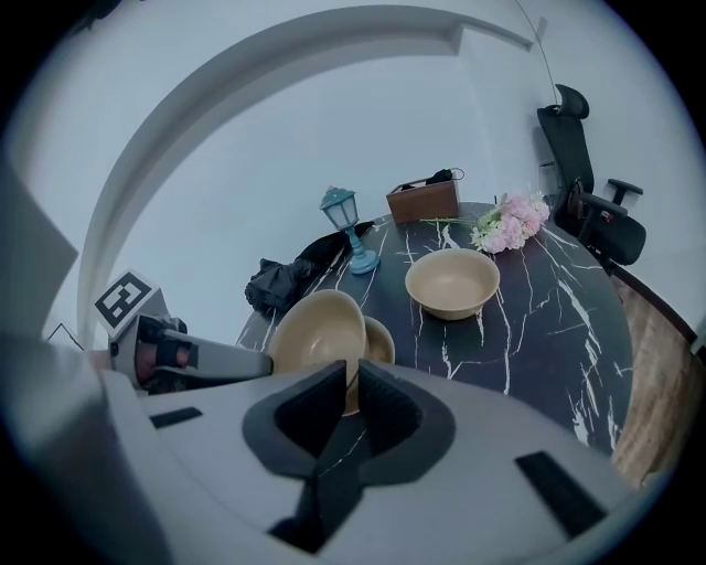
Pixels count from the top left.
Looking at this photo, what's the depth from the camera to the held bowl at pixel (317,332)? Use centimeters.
17.5 centimeters

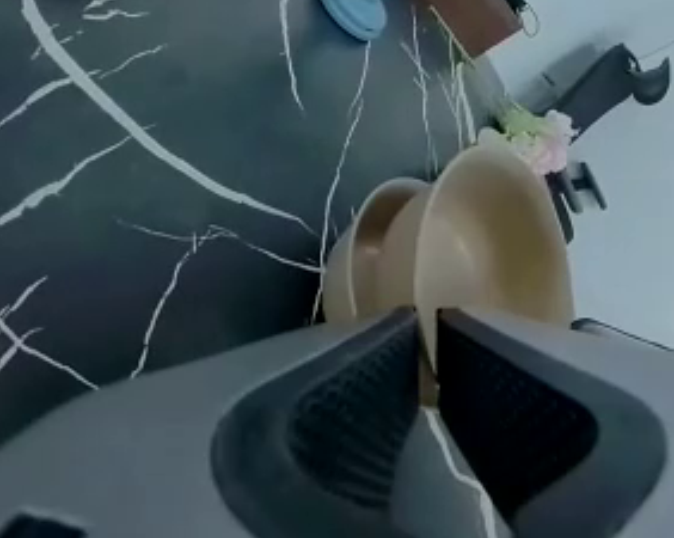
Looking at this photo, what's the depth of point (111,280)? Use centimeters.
13.4 centimeters

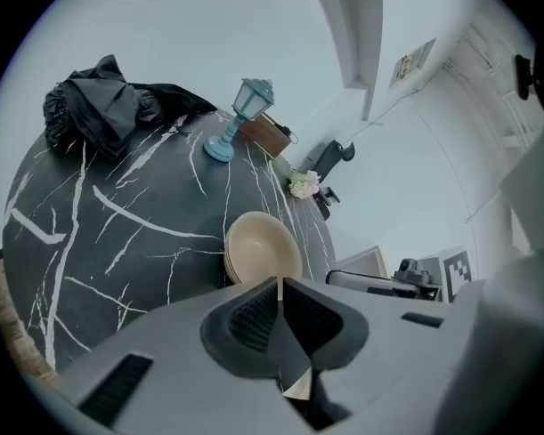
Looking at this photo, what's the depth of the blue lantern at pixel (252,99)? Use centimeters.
18.7 centimeters

